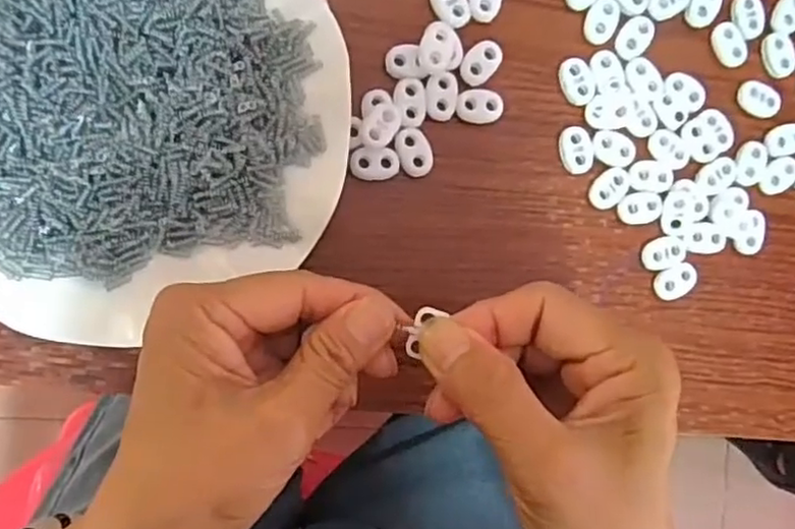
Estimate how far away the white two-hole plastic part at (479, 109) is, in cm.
31.7
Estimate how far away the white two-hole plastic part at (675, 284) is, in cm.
33.5
